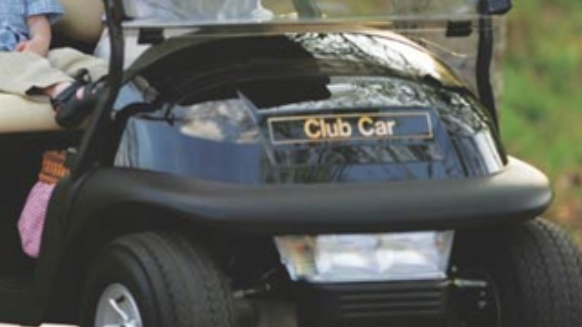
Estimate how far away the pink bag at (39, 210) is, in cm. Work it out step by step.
Endpoints: (61, 150), (24, 253)
Physical size ≈ 25.1 cm
Apparent size = √((61 - 24)² + (253 - 150)²) = 109 px
Focal length ≈ 6020 px
Distance = focal length × physical size / apparent size = 6020 × 25.1 / 109 = 1386.3 cm
